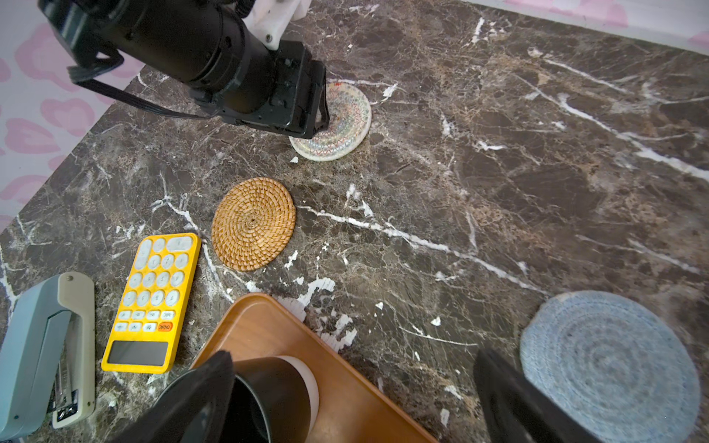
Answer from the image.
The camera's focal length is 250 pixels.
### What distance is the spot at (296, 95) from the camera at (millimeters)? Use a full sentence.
In camera coordinates, the spot at (296, 95) has a depth of 207 millimeters.

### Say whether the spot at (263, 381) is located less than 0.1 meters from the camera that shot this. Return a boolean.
false

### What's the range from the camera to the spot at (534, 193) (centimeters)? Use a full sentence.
Along the camera's viewing axis, the spot at (534, 193) is 23.8 centimeters out.

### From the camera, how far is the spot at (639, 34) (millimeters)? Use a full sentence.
The spot at (639, 34) appears at a camera distance of 265 millimeters.

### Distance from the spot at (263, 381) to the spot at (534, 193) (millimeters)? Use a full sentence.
The real-world distance between the spot at (534, 193) and the spot at (263, 381) is approximately 272 millimeters.

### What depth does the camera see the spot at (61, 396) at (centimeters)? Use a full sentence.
In camera coordinates, the spot at (61, 396) has a depth of 26.3 centimeters.

